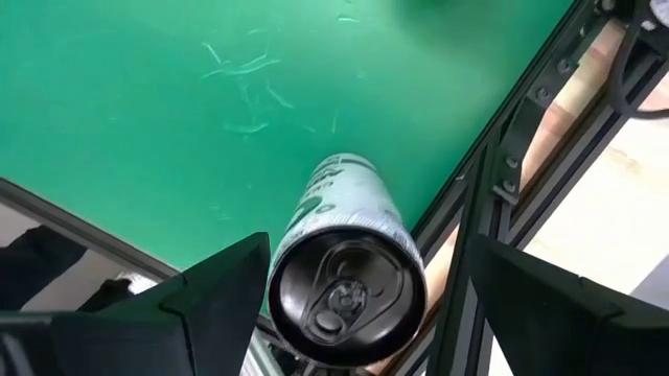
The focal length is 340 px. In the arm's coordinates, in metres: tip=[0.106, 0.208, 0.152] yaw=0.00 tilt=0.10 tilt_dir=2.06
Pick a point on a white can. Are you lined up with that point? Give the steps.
White can: at (340, 260)
Going straight down, the gripper lands at: (370, 245)
Gap right in the image ≈ -0.010 m
Gap up in the image ≈ 0.000 m
Image right, in the arm's axes = (cos(yaw), sin(yaw)) = (cos(0.00), sin(0.00)) = (1.000, 0.000)
Image up, in the arm's axes = (-sin(yaw), cos(yaw)) = (0.000, 1.000)
Move = gap right × image right + gap up × image up = -0.010 × (1.000, 0.000) + 0.000 × (0.000, 1.000) = (-0.010, 0.000) m
Goal = tip + move = (0.106, 0.208) + (-0.010, 0.000) = (0.096, 0.208) m
Length of the move = √((-0.010)² + 0.000²) = 0.010 m
Lined up (within 0.02 m)? 0.010 < 0.02, so yes
